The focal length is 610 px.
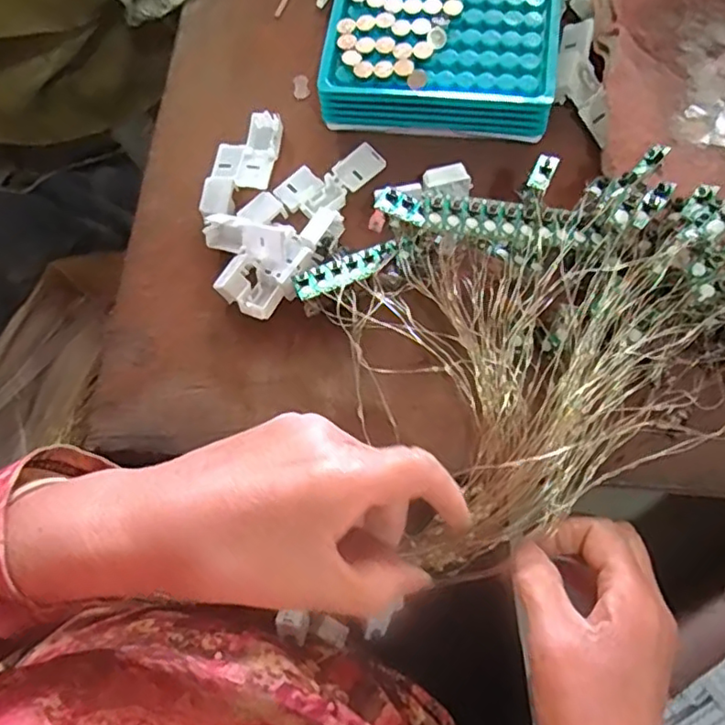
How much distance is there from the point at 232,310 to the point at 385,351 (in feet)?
0.304

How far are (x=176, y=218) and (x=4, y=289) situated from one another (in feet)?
1.816

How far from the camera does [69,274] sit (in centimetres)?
83.9

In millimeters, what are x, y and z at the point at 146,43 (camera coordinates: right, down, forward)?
(-184, -271, 515)

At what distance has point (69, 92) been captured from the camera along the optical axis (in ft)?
1.730

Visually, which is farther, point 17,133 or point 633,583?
point 17,133

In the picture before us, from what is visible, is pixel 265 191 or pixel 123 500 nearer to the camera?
pixel 123 500

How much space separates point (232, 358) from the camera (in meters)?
0.340

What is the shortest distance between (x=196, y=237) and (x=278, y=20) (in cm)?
18.1

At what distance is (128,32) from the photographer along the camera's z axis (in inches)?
19.51

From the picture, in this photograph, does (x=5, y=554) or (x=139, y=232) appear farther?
(x=139, y=232)

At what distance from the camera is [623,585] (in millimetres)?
259

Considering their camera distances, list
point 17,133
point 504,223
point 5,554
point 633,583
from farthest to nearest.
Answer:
1. point 17,133
2. point 504,223
3. point 633,583
4. point 5,554

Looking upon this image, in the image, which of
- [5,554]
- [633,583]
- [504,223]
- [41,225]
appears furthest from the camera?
[41,225]

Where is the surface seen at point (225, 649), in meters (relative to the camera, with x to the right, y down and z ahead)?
(-0.074, 0.156, 0.330)

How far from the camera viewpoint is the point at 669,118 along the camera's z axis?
13.75 inches

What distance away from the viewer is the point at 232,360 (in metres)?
0.340

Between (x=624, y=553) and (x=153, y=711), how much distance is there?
20.5cm

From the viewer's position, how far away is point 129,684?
0.796 feet

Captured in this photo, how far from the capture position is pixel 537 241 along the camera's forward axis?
1.012ft

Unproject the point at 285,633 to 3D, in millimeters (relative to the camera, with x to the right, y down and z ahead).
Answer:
(-44, 154, 345)

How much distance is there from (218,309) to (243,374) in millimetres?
42

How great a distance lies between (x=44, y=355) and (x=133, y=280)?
0.561m
